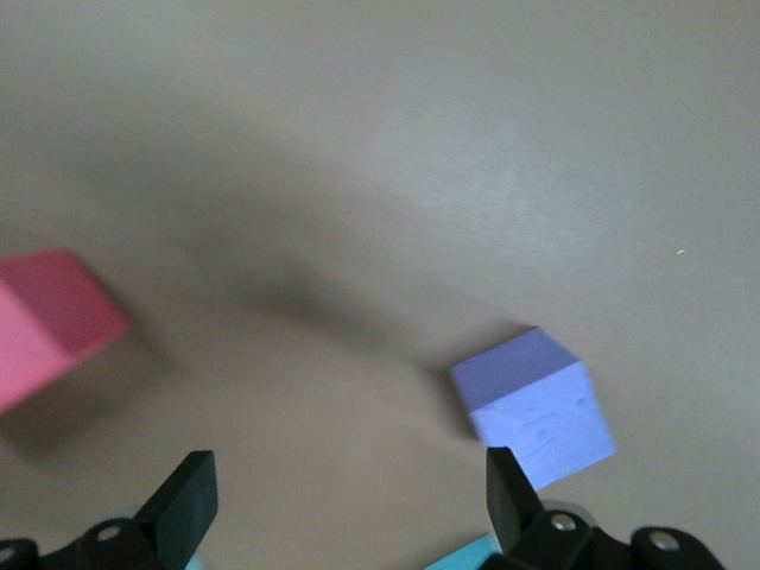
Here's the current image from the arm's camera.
Operator: sideways offset the purple block located at (526, 391) vs gripper
Report lengths in cm.
Robot: I'd say 8.2 centimeters right.
Operator: Aligning with the red block located at (59, 317). Lateral correction? Vertical correction? Report lengths in cm.
Robot: 15.5 centimeters left and 3.5 centimeters up.
Operator: How far off is the red block located at (59, 317) from whoever took this picture? Report lengths in cm.
Robot: Its depth is about 23.5 centimeters.
Operator: What's the remaining forward stroke to the purple block located at (526, 391)? Report lengths in cm.
Robot: Roughly 6.1 centimeters ahead of the tips.
